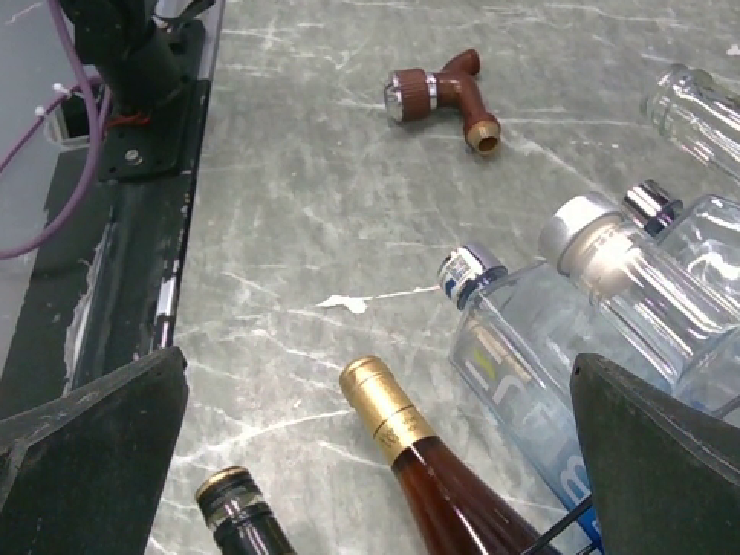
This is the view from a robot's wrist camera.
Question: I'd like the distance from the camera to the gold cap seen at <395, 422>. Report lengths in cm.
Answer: I'd estimate 33.9 centimetres.

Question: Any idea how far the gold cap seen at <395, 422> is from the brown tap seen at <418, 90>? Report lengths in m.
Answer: About 0.270 metres.

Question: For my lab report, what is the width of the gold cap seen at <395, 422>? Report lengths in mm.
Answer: I'd say 26 millimetres.

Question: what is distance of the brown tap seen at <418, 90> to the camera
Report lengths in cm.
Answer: Close to 50.0 centimetres.

